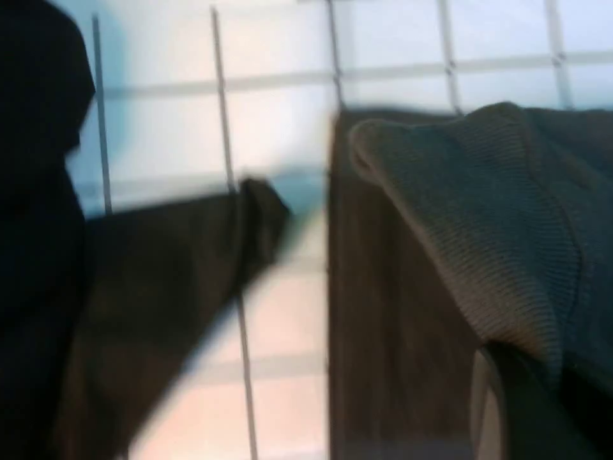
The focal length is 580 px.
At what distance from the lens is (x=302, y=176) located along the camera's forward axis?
216 mm

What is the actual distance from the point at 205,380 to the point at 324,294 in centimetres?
5.2

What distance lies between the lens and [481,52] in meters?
0.23

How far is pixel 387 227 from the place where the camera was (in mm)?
218

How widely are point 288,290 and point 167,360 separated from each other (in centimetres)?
4.9

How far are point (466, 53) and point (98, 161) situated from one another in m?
0.15

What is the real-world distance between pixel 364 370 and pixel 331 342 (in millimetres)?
16

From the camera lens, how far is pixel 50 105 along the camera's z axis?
189 millimetres

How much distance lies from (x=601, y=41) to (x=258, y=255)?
162 mm

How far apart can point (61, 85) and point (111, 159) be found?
0.105ft

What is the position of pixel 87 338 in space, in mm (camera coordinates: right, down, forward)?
(-74, 37, 197)

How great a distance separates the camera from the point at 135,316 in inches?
7.90

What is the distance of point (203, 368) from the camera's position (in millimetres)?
207

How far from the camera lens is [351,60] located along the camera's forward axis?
223 mm

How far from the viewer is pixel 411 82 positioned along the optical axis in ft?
0.74

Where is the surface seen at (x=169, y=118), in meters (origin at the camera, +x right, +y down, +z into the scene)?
(-0.052, -0.042, 0.219)

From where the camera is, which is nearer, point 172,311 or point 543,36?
point 172,311

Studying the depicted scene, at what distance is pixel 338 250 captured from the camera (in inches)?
8.45

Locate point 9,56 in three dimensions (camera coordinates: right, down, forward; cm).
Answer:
(-8.8, -5.2, 17.4)
